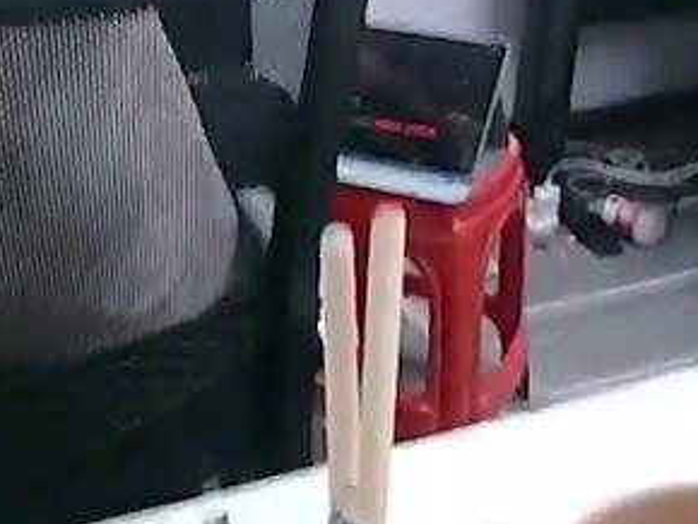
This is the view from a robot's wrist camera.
Q1. Tell which is farther away: pixel 679,121 or pixel 487,462.
A1. Pixel 679,121

Q2. Tell which is farther away: pixel 636,284 or pixel 80,306.
A2. Pixel 636,284

Q3. Tell which is farther away: pixel 581,54 or pixel 253,61.
A3. Pixel 581,54

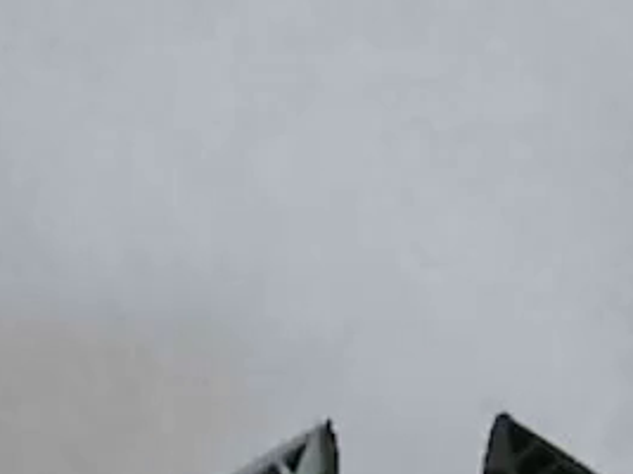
Q4. Tell which is farther away: pixel 314,470 or pixel 371,233.
A4. Pixel 371,233

Q5. Tell which is farther away: pixel 354,361 or pixel 446,15.
A5. Pixel 446,15

